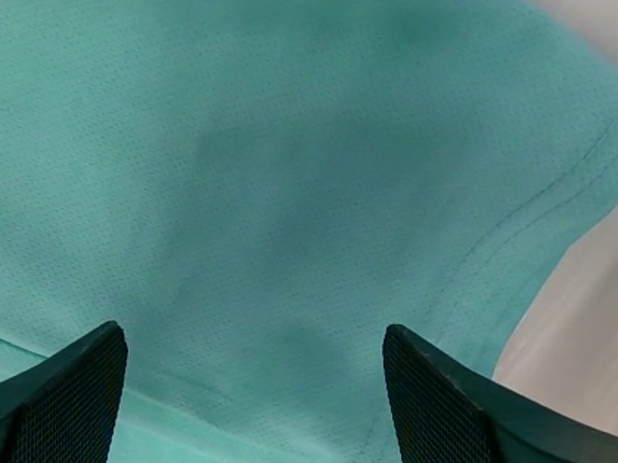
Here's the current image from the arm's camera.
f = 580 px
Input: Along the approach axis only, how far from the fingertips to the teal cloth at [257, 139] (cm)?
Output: Roughly 4.2 cm.
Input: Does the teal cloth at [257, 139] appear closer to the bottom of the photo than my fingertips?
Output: No.
